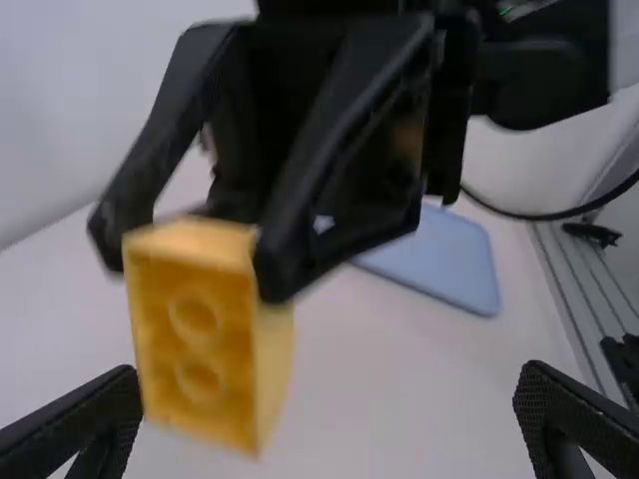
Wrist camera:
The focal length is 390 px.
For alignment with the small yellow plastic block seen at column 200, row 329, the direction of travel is left.
